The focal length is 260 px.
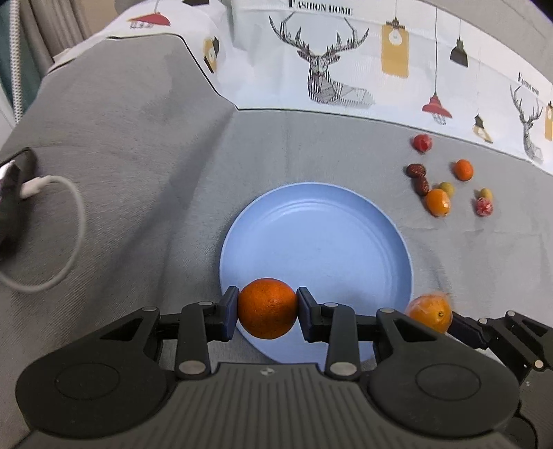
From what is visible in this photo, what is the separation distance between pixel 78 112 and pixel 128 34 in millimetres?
173

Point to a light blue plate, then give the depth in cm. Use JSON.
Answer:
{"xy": [321, 225], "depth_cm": 28.4}

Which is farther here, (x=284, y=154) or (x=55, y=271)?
(x=284, y=154)

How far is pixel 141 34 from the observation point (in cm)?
22.4

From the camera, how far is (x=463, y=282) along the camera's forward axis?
0.258 m

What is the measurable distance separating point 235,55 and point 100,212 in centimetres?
40.9

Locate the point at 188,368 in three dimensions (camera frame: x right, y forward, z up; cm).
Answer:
(-2.2, 5.9, -3.7)

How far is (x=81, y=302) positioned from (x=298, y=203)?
9.27 inches

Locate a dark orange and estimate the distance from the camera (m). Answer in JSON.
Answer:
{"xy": [267, 307], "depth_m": 0.130}

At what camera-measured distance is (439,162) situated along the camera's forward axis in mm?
356

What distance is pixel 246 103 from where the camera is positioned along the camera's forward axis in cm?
38.4

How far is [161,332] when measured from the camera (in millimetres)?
88

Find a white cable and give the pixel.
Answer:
(82, 221)

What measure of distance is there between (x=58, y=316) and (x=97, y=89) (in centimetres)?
18.9

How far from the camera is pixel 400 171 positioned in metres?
0.340

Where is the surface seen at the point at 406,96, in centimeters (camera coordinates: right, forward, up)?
(27.0, 40.6, 26.7)

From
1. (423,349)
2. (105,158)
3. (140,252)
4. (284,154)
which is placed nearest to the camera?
(423,349)

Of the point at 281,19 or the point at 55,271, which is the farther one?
the point at 281,19

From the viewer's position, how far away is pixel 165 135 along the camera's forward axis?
210 mm

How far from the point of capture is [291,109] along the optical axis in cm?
38.6
